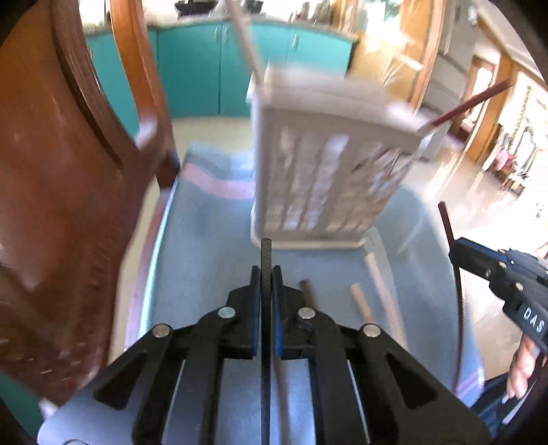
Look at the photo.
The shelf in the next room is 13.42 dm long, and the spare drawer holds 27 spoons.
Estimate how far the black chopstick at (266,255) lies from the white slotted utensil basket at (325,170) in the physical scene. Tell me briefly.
Somewhere around 7.2 centimetres.
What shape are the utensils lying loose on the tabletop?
Long, thin sticks
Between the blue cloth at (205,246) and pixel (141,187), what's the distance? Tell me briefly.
Around 8.6 centimetres, point to point.
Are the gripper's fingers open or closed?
The gripper's fingers are closed, or very nearly so.
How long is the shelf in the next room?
13.42 dm
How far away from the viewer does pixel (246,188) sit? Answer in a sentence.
The camera is 26.6 centimetres from pixel (246,188).
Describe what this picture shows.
A black robotic gripper reaches over a blue-grey tabletop with thin sticks and a pale holder on it, with a brown chair to the left and teal cabinets behind.
